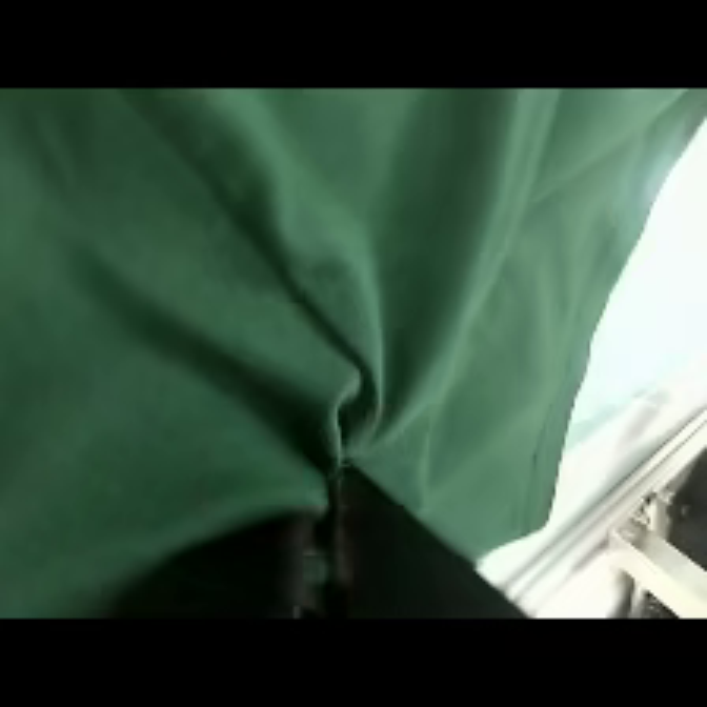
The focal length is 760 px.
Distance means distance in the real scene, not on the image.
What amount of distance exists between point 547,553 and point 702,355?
17.5 centimetres

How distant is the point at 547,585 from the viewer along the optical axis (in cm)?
41.1

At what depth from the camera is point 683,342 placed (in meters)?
0.45

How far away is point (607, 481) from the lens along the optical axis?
0.43 meters

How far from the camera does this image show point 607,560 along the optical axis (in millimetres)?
449

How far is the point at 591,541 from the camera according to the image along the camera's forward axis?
1.406 ft

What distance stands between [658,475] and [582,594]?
88 millimetres

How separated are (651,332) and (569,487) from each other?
0.10 m

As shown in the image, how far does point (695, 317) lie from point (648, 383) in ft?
0.18

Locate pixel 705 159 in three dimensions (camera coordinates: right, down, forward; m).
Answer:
(0.189, -0.104, 0.382)

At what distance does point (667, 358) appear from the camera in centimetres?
43.7

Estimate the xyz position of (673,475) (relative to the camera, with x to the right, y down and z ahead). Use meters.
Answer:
(0.214, 0.068, 0.472)

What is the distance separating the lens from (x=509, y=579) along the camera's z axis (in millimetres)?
381

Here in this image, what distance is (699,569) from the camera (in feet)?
1.34

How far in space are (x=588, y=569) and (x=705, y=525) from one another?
84mm

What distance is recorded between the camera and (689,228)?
0.40 metres

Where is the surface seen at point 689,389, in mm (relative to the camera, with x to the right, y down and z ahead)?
(228, 15, 479)

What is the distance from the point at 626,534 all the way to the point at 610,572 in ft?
0.14
